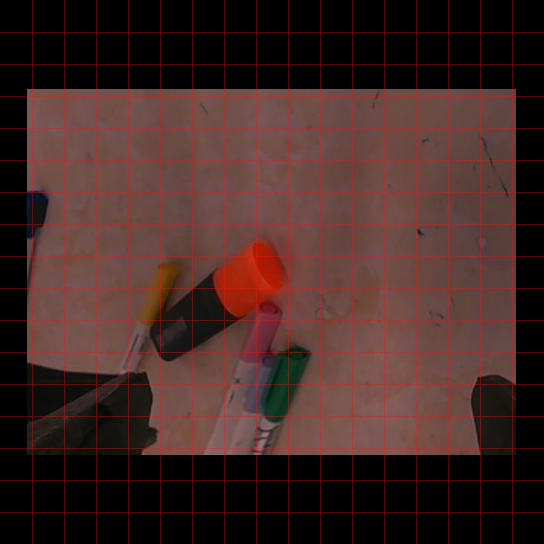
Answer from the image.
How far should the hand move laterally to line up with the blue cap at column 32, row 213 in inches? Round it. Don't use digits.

Eight inches left

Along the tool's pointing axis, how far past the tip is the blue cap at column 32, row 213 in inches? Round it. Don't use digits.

Eight inches

